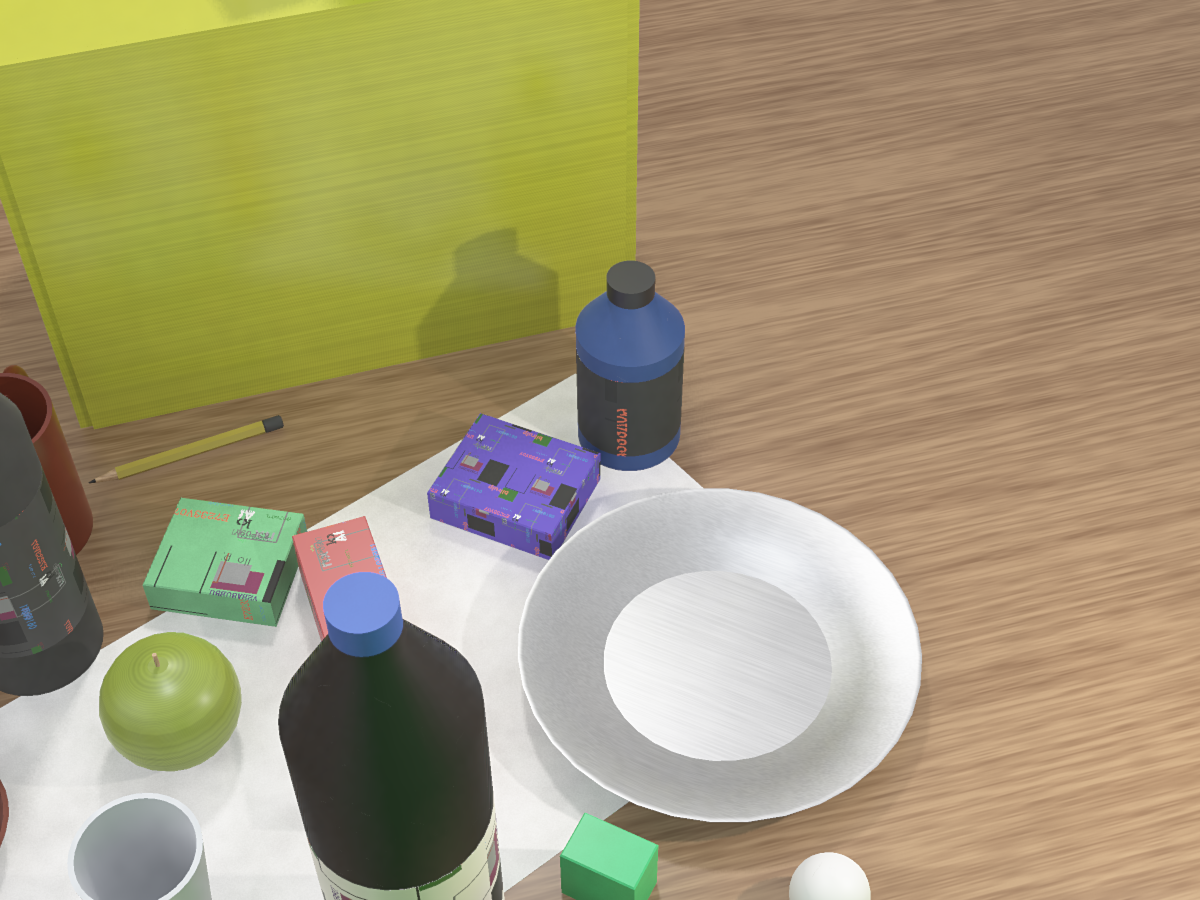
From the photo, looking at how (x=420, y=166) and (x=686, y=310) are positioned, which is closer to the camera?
(x=420, y=166)

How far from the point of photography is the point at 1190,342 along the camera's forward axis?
1197mm

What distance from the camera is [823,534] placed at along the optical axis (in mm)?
1057

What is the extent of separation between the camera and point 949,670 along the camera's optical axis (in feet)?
3.329

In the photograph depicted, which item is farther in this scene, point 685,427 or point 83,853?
point 685,427

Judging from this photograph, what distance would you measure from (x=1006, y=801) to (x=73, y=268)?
0.642 m

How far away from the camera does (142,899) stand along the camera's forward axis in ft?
2.956

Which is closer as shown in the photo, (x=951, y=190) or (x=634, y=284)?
(x=634, y=284)

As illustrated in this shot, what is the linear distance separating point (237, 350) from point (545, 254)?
21.7 centimetres

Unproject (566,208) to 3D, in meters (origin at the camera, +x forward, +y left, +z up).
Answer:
(1.127, 0.022, 0.161)

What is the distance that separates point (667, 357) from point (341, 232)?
0.226 metres

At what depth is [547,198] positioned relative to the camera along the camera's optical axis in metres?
1.116

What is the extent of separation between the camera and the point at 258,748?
981mm

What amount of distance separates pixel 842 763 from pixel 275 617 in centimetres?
35.2

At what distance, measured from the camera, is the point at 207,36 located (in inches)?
37.58

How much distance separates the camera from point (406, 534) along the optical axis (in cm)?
108.5

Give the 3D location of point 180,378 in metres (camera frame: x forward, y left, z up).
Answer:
(1.136, 0.282, 0.048)
